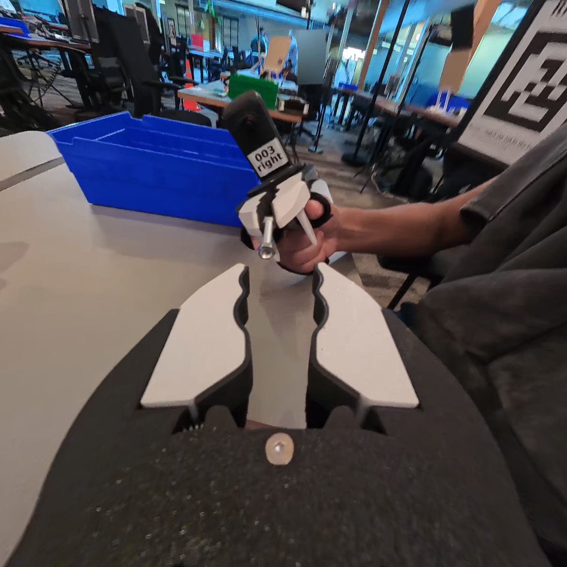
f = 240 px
How much distance separates the camera from pixel x=119, y=99?
Answer: 2.99 meters
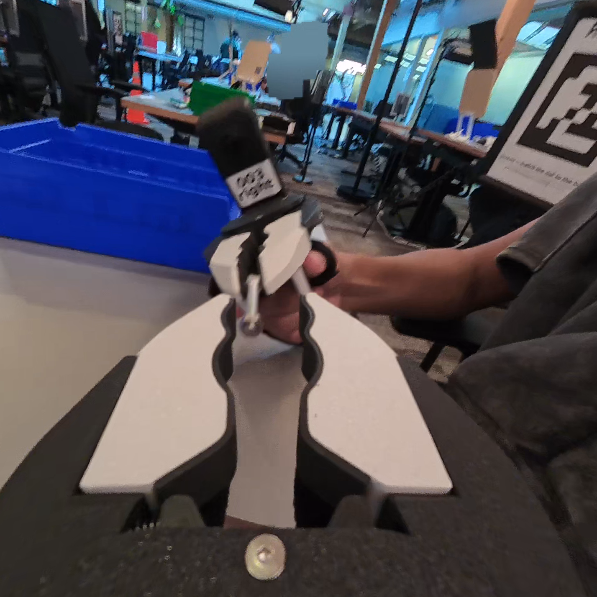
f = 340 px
How much distance separates the camera from pixel x=393, y=192?
Answer: 3.47 meters
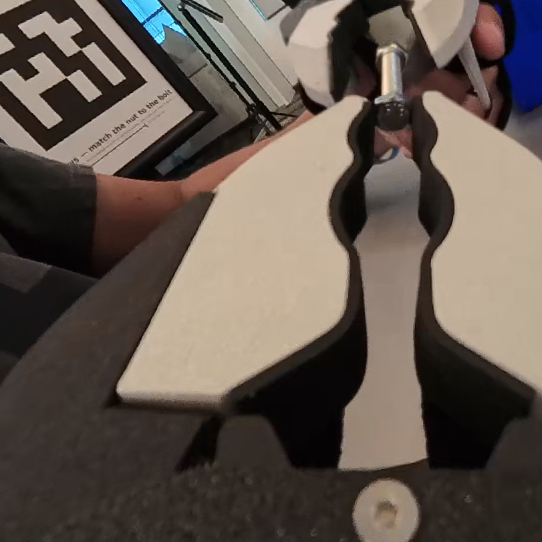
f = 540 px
How much distance separates the camera from pixel x=491, y=387?
Answer: 0.07 meters
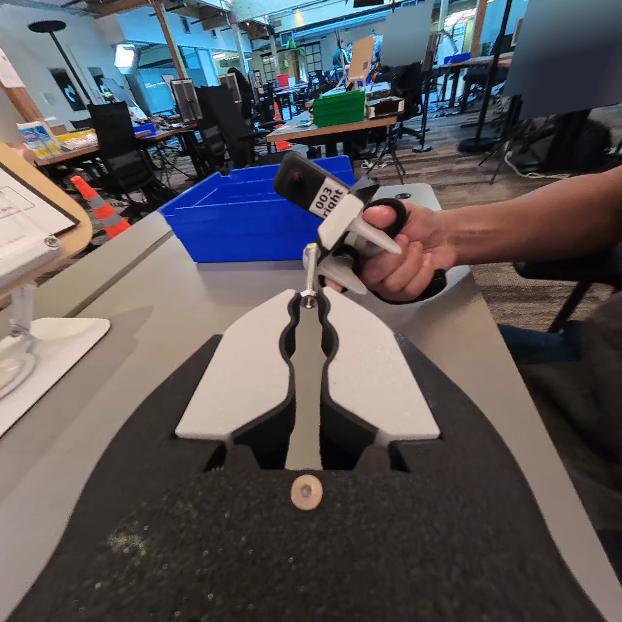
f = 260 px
How much distance separates the camera from pixel x=439, y=63?
Answer: 4.65 meters
